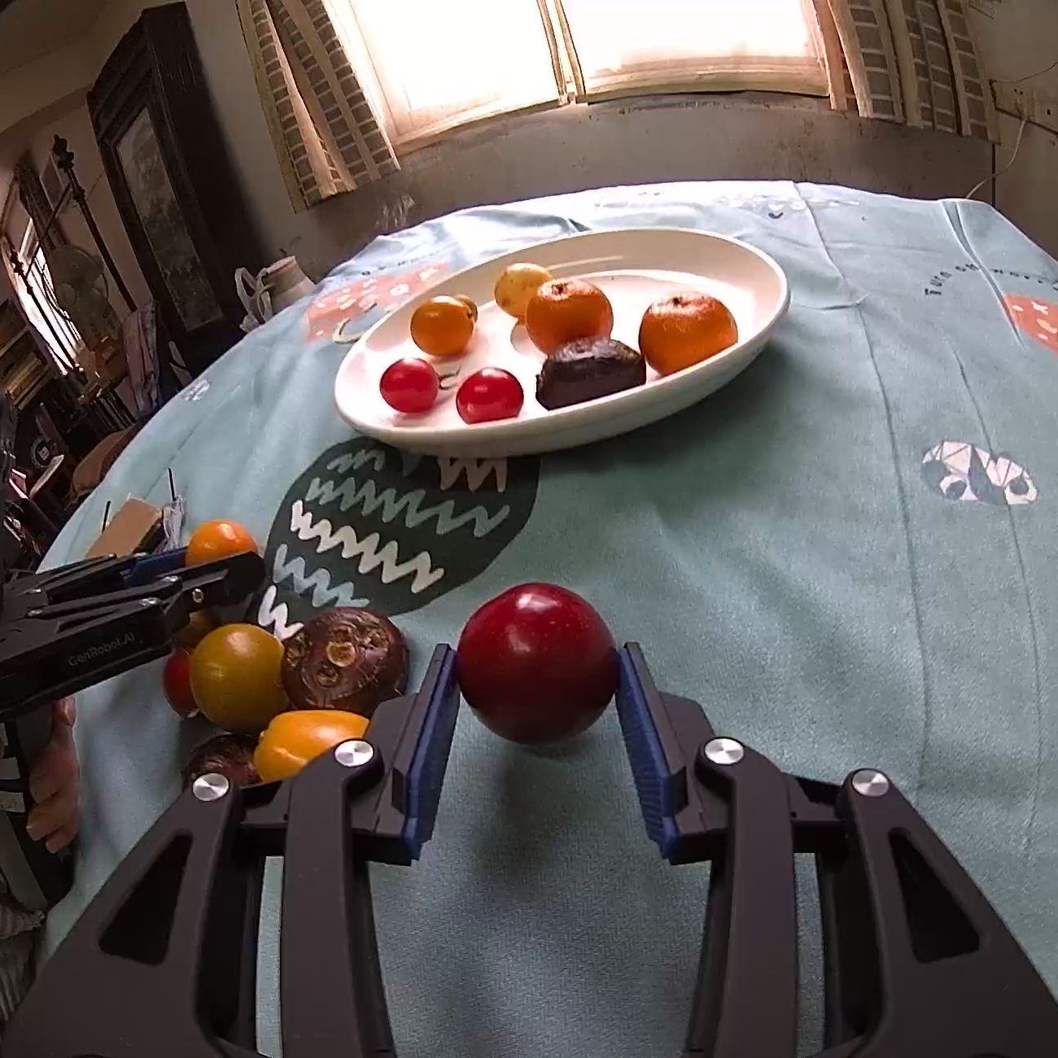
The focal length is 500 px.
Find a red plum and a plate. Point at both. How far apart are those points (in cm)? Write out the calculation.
Red plum: at (536, 673), depth ≈ 10.5 cm
Plate: at (758, 269), depth ≈ 23.2 cm
Difference across the image ≈ 21.4 cm
Depth difference = 23.2 - 10.5 = 12.7 cm
Straight-line distance = √(difference across the image² + depth difference²) = √(21.4² + 12.7²) = 24.9 cm
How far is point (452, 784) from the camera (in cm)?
12.5
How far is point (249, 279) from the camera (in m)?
1.013
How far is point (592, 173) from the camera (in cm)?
90.4
